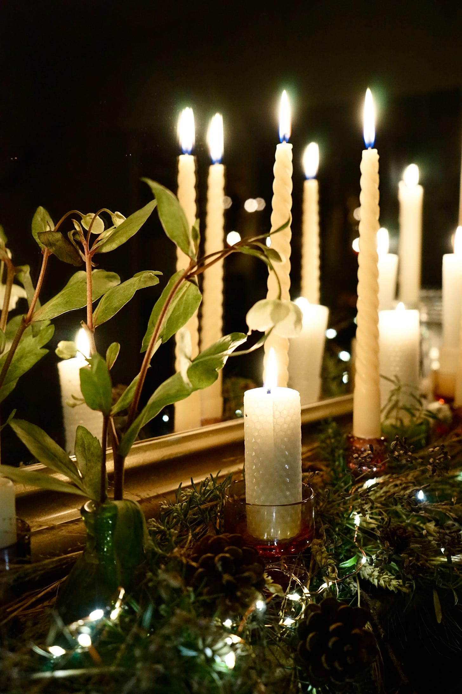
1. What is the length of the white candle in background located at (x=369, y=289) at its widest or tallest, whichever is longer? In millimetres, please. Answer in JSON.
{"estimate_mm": 313}
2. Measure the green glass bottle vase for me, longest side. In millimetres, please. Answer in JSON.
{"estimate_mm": 83}
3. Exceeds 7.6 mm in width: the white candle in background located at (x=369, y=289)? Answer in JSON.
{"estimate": true}
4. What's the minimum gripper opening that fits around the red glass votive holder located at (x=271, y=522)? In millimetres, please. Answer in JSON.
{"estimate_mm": 65}
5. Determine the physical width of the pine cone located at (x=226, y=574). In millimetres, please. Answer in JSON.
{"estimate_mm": 47}
